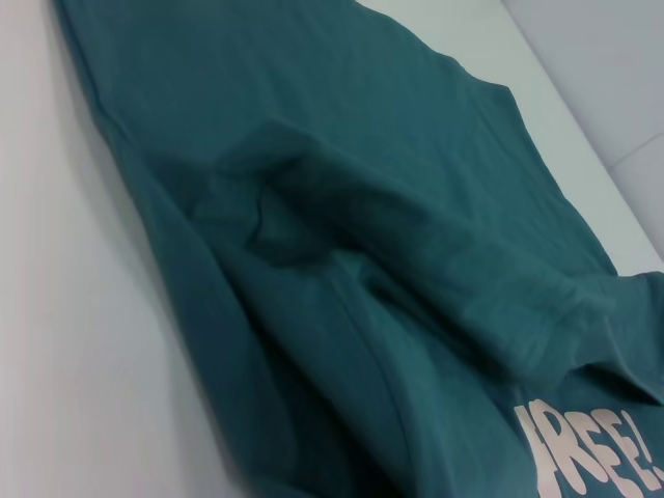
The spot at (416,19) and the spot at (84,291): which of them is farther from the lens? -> the spot at (416,19)
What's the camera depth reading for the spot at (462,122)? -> 0.544 metres
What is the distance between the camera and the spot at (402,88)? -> 0.489 metres
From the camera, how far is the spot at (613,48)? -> 0.895 metres
